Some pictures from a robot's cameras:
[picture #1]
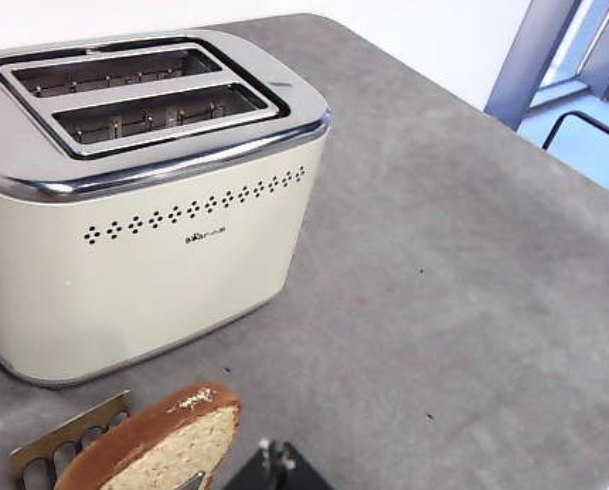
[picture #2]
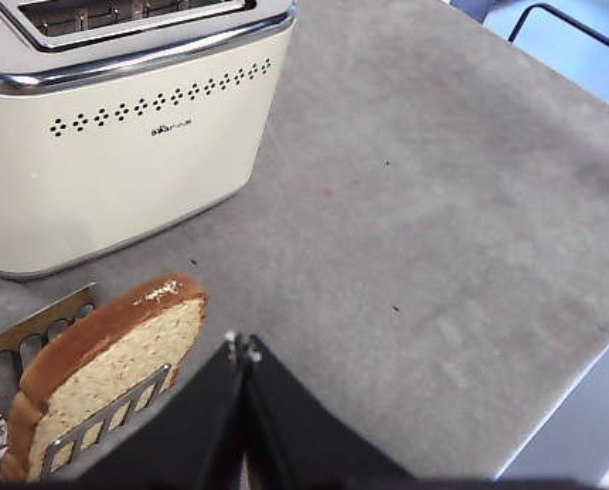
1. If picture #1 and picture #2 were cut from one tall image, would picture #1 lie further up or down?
up
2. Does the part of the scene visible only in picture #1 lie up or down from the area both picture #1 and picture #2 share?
up
